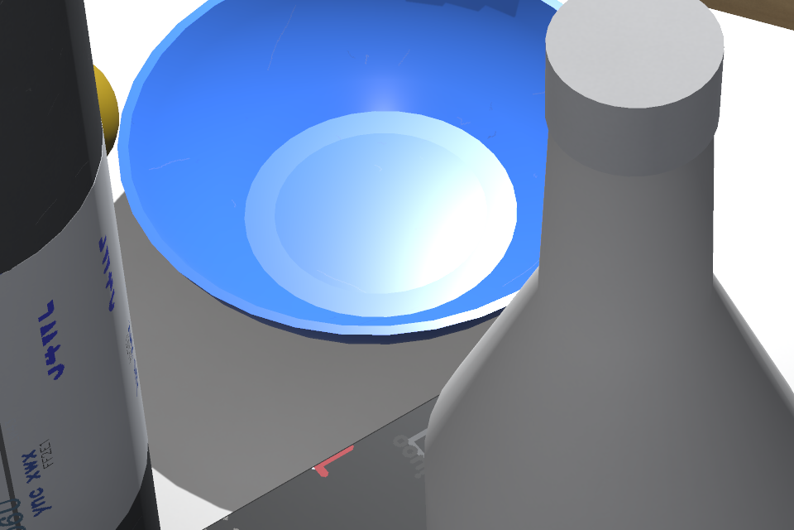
I'm wondering how far the surface at (764, 341) is from the bowl at (346, 160).
133 millimetres.

How far away does the bowl at (346, 160) sit from the point where this was shot?
928 millimetres.

Is the surface at (759, 158) out past 1500 millimetres from the camera?
No.

What distance is the surface at (193, 118) from the camera at?
918 millimetres.

Distance, the surface at (759, 158) to the surface at (736, 350)?
337 millimetres.

Who is nearer to the camera, the surface at (764, 341) or the surface at (736, 350)?
The surface at (736, 350).

